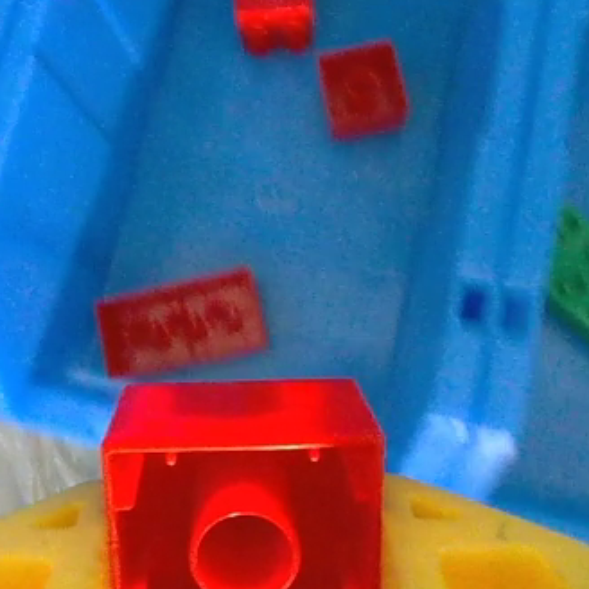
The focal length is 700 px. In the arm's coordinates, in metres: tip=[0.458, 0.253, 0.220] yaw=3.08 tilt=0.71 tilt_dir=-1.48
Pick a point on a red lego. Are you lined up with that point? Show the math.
Red lego: at (241, 528)
Spot straight below the gripper: (243, 515)
Offset right in the picture ~ 0.002 m
Offset up in the picture ~ 0.001 m
Picture right, in the arm's axes = (cos(yaw), sin(yaw)) = (cos(3.08), sin(3.08)) = (-0.998, 0.062)
Picture up, in the arm's axes = (-sin(yaw), cos(yaw)) = (-0.062, -0.998)
Move = offset right * picture right + offset up * picture up = 0.002 * (-0.998, 0.062) + 0.001 * (-0.062, -0.998) = (-0.002, -0.001) m
Target = tip + move = (0.458, 0.253) + (-0.002, -0.001) = (0.456, 0.252) m
Length of the move = sqrt((-0.002)**2 + (-0.001)**2) = 0.002 m
Lined up (within 0.02 m)? 0.002 < 0.02, so yes
